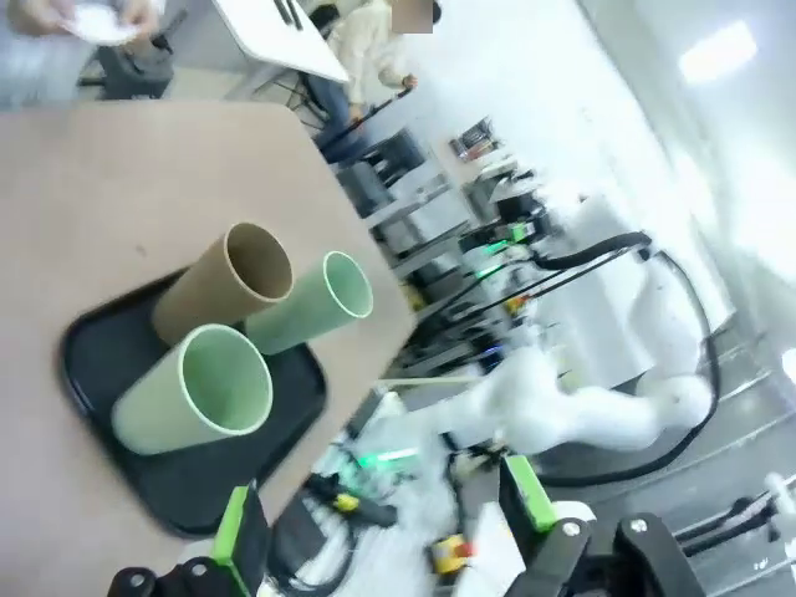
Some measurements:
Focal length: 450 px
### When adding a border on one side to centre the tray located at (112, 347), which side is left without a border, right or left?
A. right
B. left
A

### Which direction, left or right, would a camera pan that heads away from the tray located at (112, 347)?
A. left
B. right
B

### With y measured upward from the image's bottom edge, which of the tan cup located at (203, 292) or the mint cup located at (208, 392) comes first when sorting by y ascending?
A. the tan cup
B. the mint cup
B

